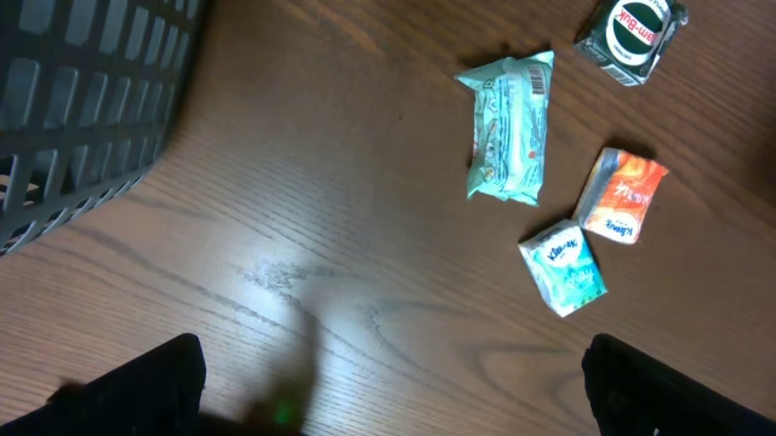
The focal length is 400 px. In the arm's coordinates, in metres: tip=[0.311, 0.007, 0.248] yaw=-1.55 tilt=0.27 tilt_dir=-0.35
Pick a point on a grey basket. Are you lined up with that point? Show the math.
Grey basket: pixel (95, 53)
Spot straight below the gripper: (361, 198)
Gap right in the picture ~ -0.118 m
Gap up in the picture ~ 0.087 m
Picture right, in the arm's axes = (cos(yaw), sin(yaw)) = (cos(-1.55), sin(-1.55)) = (0.021, -1.000)
Picture up, in the arm's axes = (-sin(yaw), cos(yaw)) = (1.000, 0.021)
Move = gap right * picture right + gap up * picture up = -0.118 * (0.021, -1.000) + 0.087 * (1.000, 0.021) = (0.085, 0.120) m
Goal = tip + move = (0.311, 0.007) + (0.085, 0.120) = (0.396, 0.127) m
Distance to move = sqrt(0.085**2 + 0.120**2) = 0.147 m
Lined up (within 0.02 m)? 0.147 >= 0.02, so no
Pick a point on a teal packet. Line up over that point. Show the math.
Teal packet: pixel (511, 82)
Spot straight below the gripper: (361, 198)
Gap right in the picture ~ 0.114 m
Gap up in the picture ~ 0.096 m
Picture right, in the arm's axes = (cos(yaw), sin(yaw)) = (cos(-1.55), sin(-1.55)) = (0.021, -1.000)
Picture up, in the arm's axes = (-sin(yaw), cos(yaw)) = (1.000, 0.021)
Move = gap right * picture right + gap up * picture up = 0.114 * (0.021, -1.000) + 0.096 * (1.000, 0.021) = (0.098, -0.112) m
Goal = tip + move = (0.311, 0.007) + (0.098, -0.112) = (0.409, -0.105) m
Distance to move = sqrt(0.098**2 + (-0.112)**2) = 0.149 m
Lined up before the move (within 0.02 m)? 0.149 >= 0.02, so no
